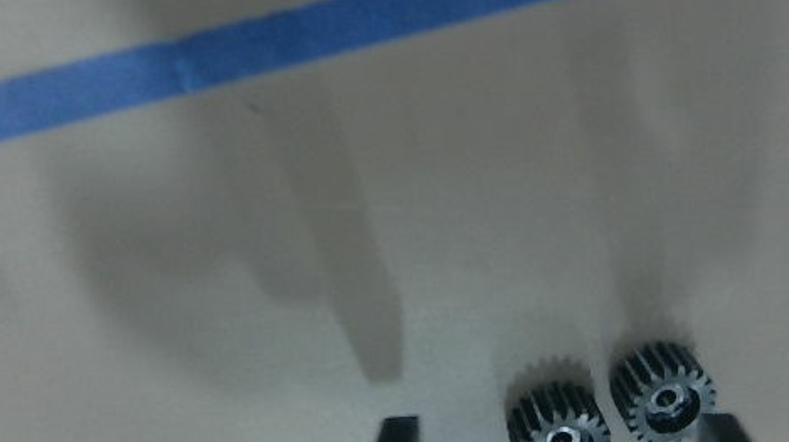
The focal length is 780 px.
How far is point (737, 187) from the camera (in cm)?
16.9
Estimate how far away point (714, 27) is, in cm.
15.6
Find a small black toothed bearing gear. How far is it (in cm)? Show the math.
Pixel: (663, 390)
Endpoints: (631, 354), (692, 433)
Size in pixels = sqrt((692 - 631)**2 + (433 - 354)**2) = 100 px
True size ~ 2.2 cm
Depth = focal length * true size / size in pixels = 780 * 2.2 / 100 = 17.2 cm
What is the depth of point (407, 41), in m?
0.14
